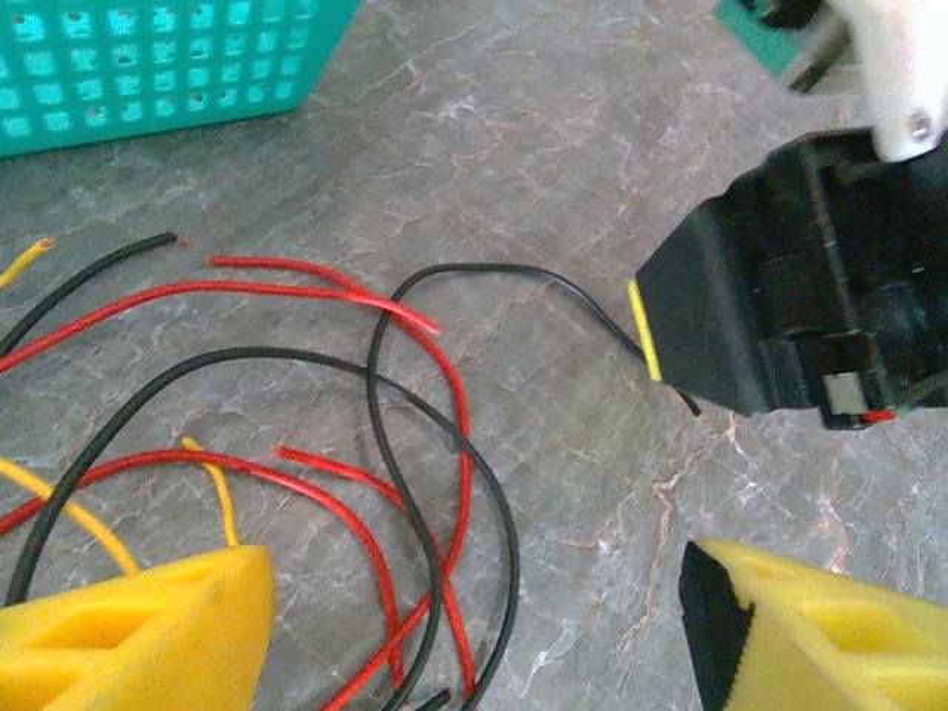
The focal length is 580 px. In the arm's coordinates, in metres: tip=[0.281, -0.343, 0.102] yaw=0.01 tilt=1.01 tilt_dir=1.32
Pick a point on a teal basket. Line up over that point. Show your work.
Teal basket: at (94, 70)
Going straight down, the gripper lands at: (363, 617)
Error right in the image ≈ -0.099 m
Error up in the image ≈ 0.137 m
Image right, in the arm's axes = (cos(yaw), sin(yaw)) = (cos(0.01), sin(0.01)) = (1.000, 0.010)
Image up, in the arm's axes = (-sin(yaw), cos(yaw)) = (-0.010, 1.000)
Move = error right × image right + error up × image up = -0.099 × (1.000, 0.010) + 0.137 × (-0.010, 1.000) = (-0.100, 0.136) m
Target = tip + move = (0.281, -0.343) + (-0.100, 0.136) = (0.181, -0.207) m
Length of the move = √((-0.100)² + 0.136²) = 0.169 m
Already lined up (within 0.02 m)? 0.169 ≥ 0.02, so no
